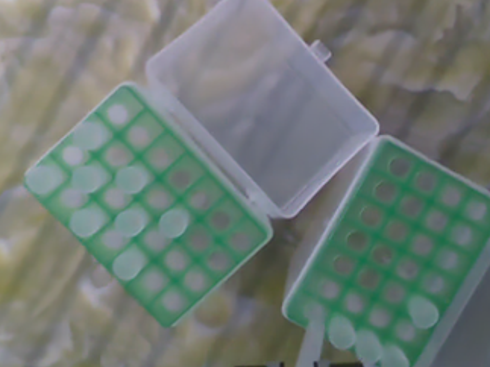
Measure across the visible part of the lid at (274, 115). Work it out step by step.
True size ≈ 15.3 cm
Edges: (191, 28), (331, 175)
Apparent size = √((331 − 191)² + (175 − 28)²) = 203 px
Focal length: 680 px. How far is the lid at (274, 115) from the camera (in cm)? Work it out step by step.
Depth = focal length × true size ÷ apparent size = 680 × 15.3 ÷ 203 = 51.3 cm
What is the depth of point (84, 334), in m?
0.542
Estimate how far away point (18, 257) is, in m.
0.534
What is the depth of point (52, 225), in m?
0.533
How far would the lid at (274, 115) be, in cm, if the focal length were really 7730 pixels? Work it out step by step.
Depth = focal length × true size ÷ apparent size = 7730 × 15.3 ÷ 203 = 582.6 cm
